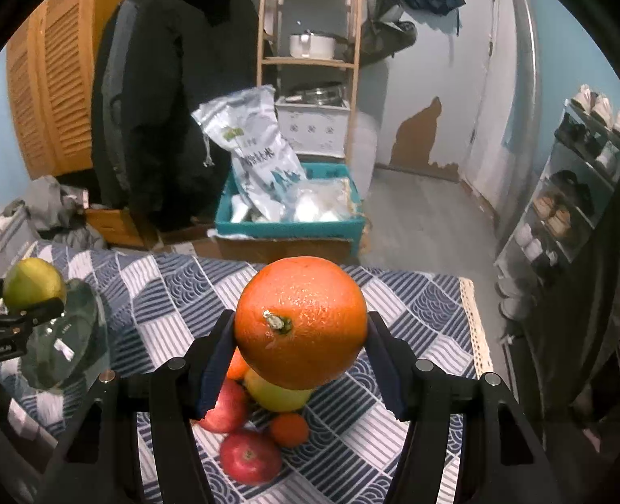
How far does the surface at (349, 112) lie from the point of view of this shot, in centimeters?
Depth: 64.5 centimeters.
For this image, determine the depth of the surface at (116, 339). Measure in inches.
I'd estimate 11.3 inches.
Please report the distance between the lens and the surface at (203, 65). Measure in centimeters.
The camera is 45.9 centimeters from the surface at (203, 65).
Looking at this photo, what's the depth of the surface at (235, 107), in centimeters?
Looks like 50.6 centimeters.
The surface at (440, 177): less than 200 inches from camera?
yes
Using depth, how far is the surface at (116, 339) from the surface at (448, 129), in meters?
Somewhere around 1.898 meters.
